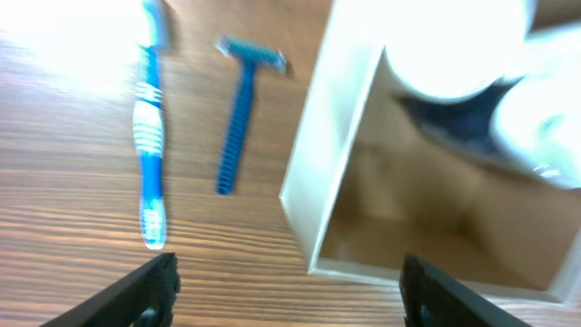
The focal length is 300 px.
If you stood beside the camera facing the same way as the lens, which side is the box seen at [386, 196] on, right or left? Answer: right
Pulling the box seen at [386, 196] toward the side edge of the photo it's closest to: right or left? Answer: right
